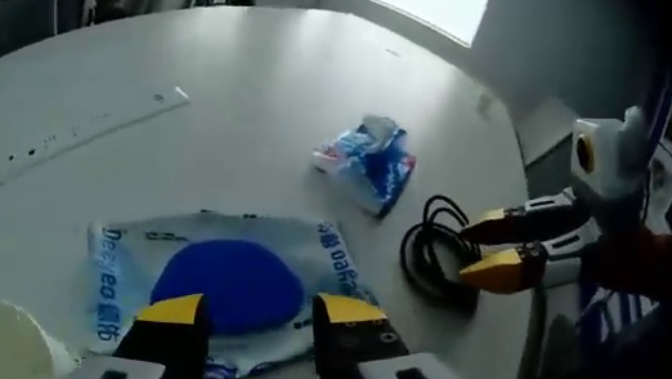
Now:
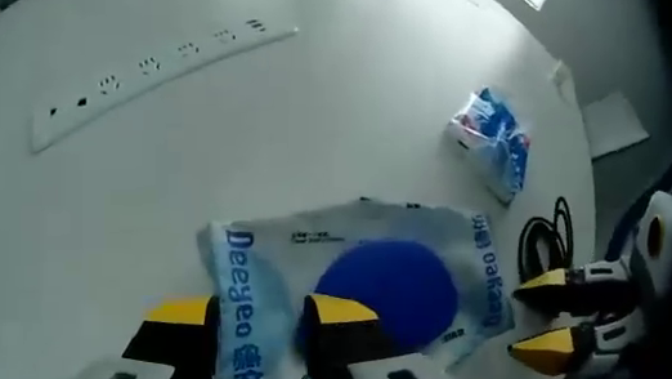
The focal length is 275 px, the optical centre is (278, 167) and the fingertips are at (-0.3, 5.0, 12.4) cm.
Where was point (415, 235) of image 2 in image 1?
[252, 237]
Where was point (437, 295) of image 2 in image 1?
[275, 287]
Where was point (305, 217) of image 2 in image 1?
[157, 222]
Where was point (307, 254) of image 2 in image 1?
[157, 247]
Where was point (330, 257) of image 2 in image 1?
[174, 250]
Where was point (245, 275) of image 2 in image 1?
[113, 257]
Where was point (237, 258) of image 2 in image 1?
[108, 245]
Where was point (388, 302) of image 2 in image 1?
[219, 290]
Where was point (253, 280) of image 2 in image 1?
[118, 261]
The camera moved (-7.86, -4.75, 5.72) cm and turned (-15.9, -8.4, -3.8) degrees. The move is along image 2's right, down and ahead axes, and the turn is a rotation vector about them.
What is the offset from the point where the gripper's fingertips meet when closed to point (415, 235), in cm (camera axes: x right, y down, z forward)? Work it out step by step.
Match in image 1: (252, 237)
Lens distortion: too large to triangulate
Depth ≈ 15.4 cm
Right of the camera ≈ 8.6 cm
Down from the camera ≈ 4.3 cm
From the fingertips = (right, down, depth) - fingertips = (8.6, 4.3, 15.4) - (-0.3, 5.0, 12.4) = (8.9, -0.7, 3.0) cm
Between the fingers? no
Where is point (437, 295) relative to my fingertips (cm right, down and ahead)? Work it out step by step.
Match in image 1: (275, 287)
Lens distortion: too large to triangulate
Depth ≈ 13.3 cm
Right of the camera ≈ 9.7 cm
Down from the camera ≈ 7.8 cm
From the fingertips = (right, down, depth) - fingertips = (9.7, 7.8, 13.3) - (-0.3, 5.0, 12.4) = (10.0, 2.8, 0.9) cm
Between the fingers? no
